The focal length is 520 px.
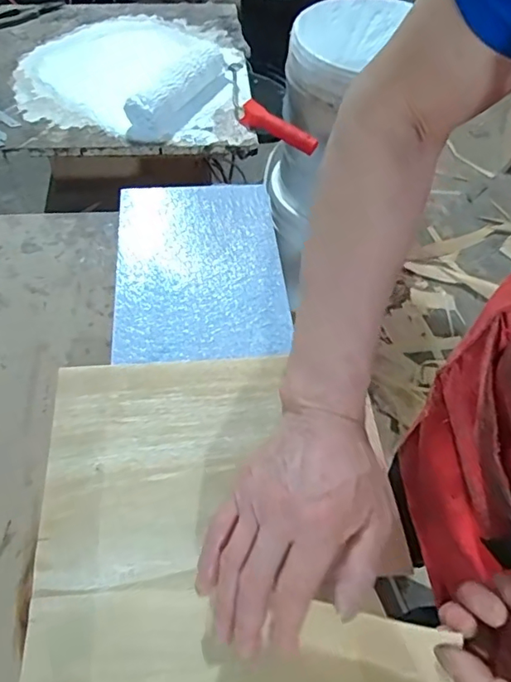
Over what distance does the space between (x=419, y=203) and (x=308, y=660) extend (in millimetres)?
350

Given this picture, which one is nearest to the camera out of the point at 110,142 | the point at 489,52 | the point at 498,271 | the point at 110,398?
the point at 489,52

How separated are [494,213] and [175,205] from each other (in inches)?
70.10

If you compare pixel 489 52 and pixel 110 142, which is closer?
pixel 489 52

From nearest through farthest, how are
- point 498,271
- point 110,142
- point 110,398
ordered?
point 110,398
point 110,142
point 498,271

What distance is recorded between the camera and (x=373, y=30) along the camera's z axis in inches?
44.60

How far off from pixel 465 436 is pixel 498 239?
1.54m

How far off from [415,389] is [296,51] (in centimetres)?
93.4

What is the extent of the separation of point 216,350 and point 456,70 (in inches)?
13.34

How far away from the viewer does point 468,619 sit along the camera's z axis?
39.4 cm

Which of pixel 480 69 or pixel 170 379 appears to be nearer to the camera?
pixel 480 69

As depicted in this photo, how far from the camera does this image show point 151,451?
1.601 ft

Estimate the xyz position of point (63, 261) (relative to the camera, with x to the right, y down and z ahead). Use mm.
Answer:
(-253, -106, 654)

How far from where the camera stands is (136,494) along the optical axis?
464 millimetres

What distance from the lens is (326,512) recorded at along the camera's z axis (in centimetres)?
37.7

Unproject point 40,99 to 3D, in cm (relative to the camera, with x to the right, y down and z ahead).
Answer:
(-41.3, -46.6, 91.6)

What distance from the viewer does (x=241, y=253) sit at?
630mm

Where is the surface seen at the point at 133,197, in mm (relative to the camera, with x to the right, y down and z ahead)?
(-161, -190, 654)

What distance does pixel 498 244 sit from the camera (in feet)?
6.11

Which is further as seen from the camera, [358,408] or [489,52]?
[358,408]

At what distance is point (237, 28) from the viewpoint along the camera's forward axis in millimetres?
1085

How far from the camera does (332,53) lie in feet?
3.71

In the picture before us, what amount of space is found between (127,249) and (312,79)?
0.60 meters
